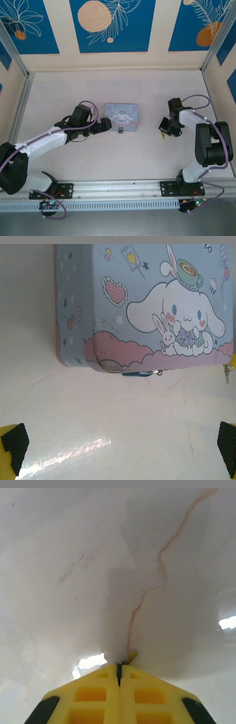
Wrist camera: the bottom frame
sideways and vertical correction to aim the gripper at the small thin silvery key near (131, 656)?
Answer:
5 millimetres right, then 9 millimetres up.
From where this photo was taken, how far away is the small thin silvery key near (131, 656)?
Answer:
92 millimetres.
